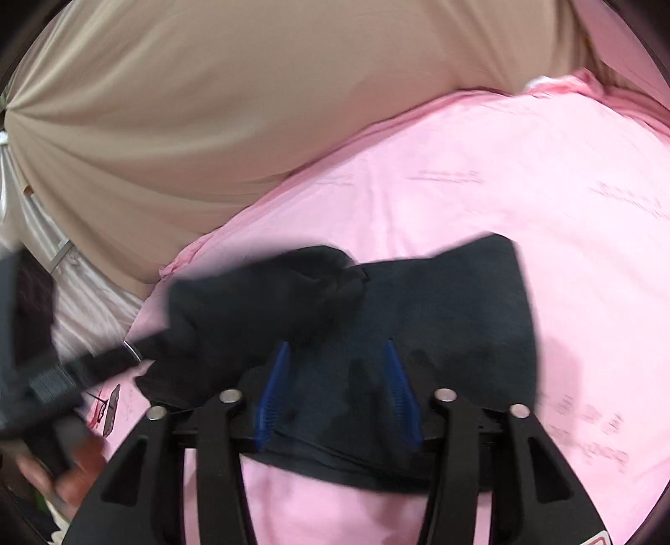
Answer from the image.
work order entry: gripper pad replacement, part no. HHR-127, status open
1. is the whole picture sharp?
no, the gripper on the left and part of the dark cloth near it are blurry.
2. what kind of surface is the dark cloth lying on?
it's lying on a light pink sheet with some faint writing printed on it.
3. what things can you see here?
dark folded cloth, pink sheet, beige fabric, black grippers, part of a hand
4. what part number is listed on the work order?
the part number listed is HHR-127.
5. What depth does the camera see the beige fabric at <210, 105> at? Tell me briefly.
About 31.7 centimetres from the camera.
